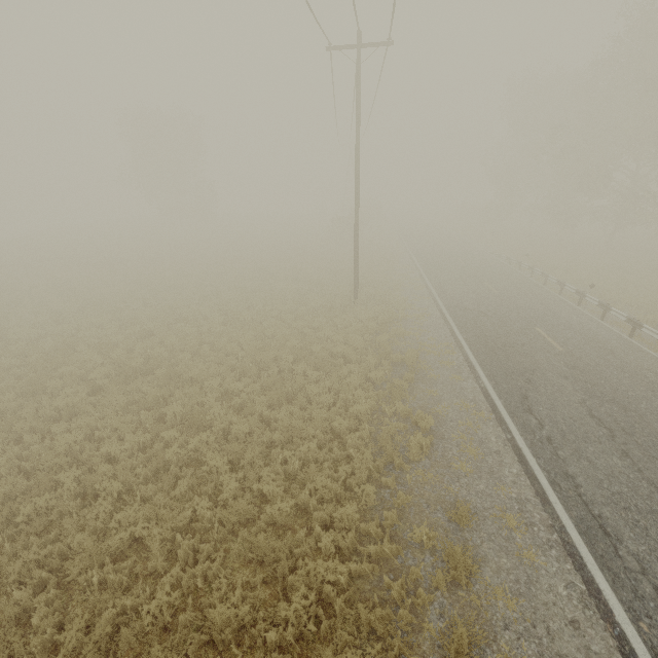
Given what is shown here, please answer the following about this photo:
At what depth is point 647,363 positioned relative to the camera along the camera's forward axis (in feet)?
40.4

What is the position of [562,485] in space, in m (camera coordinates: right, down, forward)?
(5.32, 3.56, 7.48)

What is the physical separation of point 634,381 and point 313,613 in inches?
486

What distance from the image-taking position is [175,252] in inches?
1241

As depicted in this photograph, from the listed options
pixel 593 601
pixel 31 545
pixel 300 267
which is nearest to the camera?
pixel 593 601

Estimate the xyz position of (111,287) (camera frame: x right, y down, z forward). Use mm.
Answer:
(-14138, -2707, 21391)

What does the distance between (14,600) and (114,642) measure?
6.50ft

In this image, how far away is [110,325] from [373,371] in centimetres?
1240

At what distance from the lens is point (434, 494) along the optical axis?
7.51 metres

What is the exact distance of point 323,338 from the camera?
48.5 ft

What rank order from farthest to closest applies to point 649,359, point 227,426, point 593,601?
point 649,359 → point 227,426 → point 593,601

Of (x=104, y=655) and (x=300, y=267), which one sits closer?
(x=104, y=655)

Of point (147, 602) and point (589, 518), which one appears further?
point (589, 518)

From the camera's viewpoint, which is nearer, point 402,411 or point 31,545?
point 31,545

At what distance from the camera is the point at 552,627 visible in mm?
5266

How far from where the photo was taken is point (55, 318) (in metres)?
16.4

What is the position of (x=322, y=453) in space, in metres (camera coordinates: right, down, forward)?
(-0.17, 3.22, 8.49)

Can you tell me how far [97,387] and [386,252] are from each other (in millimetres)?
25653
